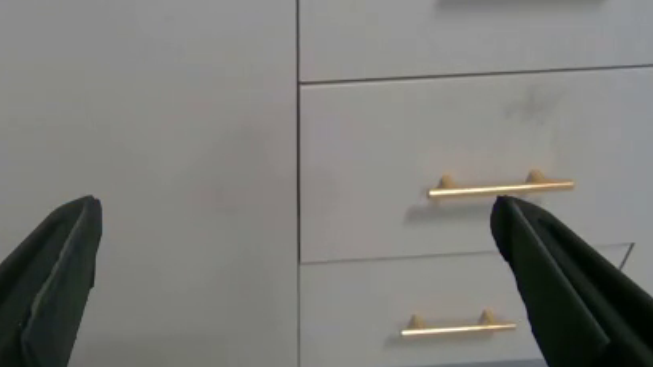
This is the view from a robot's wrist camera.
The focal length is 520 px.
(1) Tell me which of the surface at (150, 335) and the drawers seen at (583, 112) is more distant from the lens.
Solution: The surface at (150, 335)
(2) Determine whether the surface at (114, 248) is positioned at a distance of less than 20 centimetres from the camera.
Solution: No
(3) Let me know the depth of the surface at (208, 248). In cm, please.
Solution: About 54.5 centimetres
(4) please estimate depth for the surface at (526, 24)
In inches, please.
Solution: About 18.2 inches
